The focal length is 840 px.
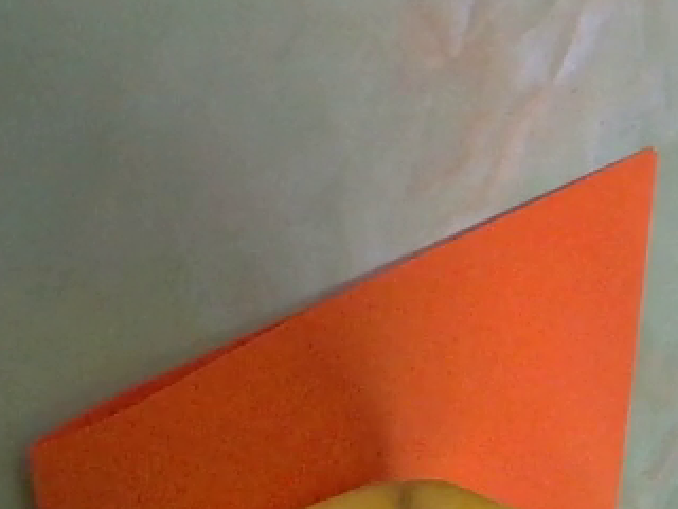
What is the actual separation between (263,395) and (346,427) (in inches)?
0.52

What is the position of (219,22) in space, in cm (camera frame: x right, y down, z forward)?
(-0.9, -1.8, 6.4)

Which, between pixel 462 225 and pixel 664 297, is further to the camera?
pixel 664 297

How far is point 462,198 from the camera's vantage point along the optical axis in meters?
0.092

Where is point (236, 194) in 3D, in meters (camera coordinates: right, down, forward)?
(-0.008, -0.005, 0.069)

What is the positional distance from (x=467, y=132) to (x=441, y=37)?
0.012m

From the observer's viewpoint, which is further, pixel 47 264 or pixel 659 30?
pixel 659 30

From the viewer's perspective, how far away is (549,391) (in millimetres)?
118

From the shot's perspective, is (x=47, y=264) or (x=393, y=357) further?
(x=393, y=357)

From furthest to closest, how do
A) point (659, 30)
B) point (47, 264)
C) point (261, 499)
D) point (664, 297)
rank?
point (664, 297) → point (659, 30) → point (261, 499) → point (47, 264)

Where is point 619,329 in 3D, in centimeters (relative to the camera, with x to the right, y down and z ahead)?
(4.5, 1.2, 13.0)

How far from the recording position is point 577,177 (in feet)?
0.356

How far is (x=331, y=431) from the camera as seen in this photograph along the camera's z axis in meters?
0.085

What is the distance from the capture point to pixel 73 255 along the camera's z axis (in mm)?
61

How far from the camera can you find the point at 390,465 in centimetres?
9.4

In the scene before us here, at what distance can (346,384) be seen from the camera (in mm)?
85

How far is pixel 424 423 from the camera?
9.7cm

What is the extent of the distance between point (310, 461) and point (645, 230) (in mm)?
71

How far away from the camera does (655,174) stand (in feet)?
0.415

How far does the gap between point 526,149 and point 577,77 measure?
0.042 feet

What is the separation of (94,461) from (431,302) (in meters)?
0.040

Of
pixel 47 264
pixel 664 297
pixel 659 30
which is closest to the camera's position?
pixel 47 264

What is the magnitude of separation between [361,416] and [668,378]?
0.289 feet
